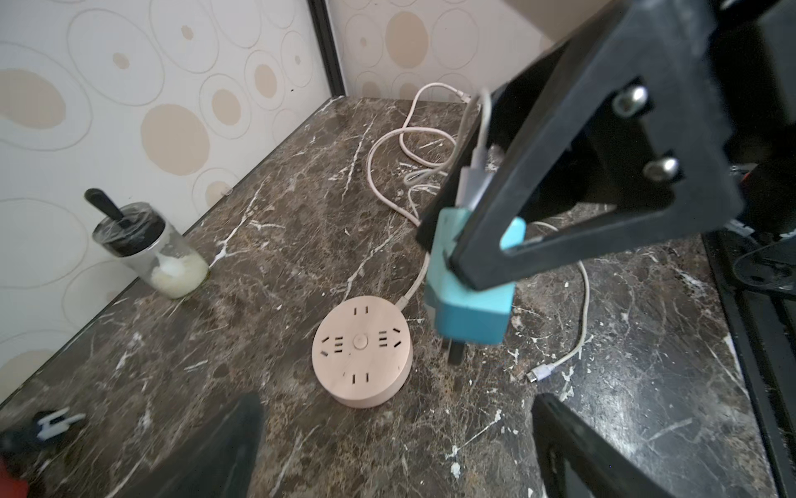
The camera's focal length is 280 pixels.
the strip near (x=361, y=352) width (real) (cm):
10.2
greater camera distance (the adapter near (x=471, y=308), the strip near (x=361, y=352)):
strip
